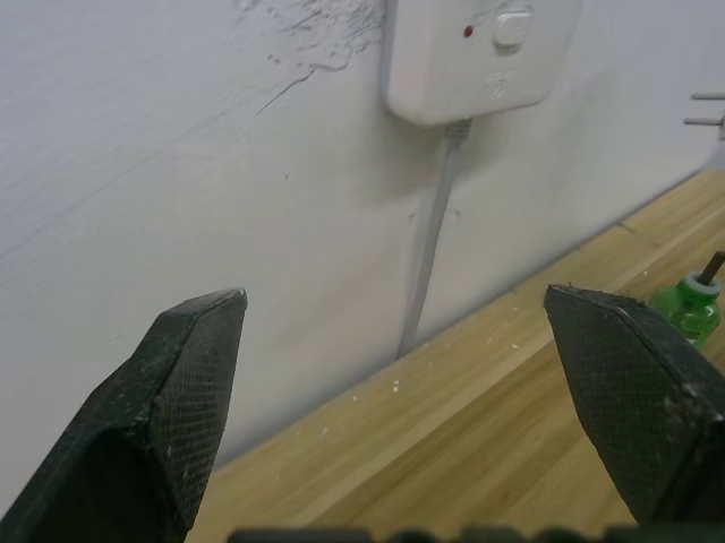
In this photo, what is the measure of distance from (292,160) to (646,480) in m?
0.165

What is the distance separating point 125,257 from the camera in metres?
0.170

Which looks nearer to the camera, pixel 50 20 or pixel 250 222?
pixel 50 20

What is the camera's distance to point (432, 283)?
1.027 ft

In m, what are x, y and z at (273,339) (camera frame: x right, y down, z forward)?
(-0.048, 0.038, 0.244)

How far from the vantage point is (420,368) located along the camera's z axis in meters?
0.313

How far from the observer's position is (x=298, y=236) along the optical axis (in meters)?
0.217

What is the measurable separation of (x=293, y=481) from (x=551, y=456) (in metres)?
0.149

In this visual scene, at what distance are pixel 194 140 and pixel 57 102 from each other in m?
0.043

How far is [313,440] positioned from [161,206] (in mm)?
168

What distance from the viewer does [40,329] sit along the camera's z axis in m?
0.165

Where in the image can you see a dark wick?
[711, 268]

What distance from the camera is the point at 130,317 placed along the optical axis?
0.606 feet

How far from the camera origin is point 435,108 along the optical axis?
0.184 meters

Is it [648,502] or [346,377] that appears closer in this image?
[648,502]

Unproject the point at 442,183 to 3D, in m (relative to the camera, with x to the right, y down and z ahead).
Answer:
(0.045, -0.049, 0.255)

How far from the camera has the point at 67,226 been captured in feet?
0.502

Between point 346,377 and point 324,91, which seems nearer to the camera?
point 324,91
